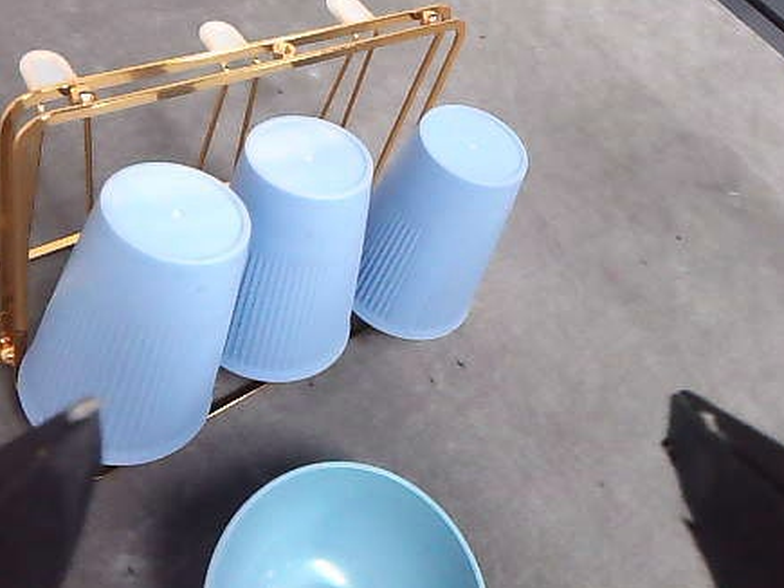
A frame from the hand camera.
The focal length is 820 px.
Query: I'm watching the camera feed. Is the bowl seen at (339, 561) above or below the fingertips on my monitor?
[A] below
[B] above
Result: [A]
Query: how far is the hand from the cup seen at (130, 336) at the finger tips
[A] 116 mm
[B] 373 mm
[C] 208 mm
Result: [C]
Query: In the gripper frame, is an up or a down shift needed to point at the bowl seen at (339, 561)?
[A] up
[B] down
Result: [B]
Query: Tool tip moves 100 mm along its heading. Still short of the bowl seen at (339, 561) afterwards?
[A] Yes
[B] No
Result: [A]
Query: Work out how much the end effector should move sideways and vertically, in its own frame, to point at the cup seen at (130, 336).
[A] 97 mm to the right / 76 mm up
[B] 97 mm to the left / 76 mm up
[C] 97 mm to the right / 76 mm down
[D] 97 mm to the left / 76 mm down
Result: [D]
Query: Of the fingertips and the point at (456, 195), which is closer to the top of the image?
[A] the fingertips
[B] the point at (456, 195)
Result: [B]
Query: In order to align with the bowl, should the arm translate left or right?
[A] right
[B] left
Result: [B]
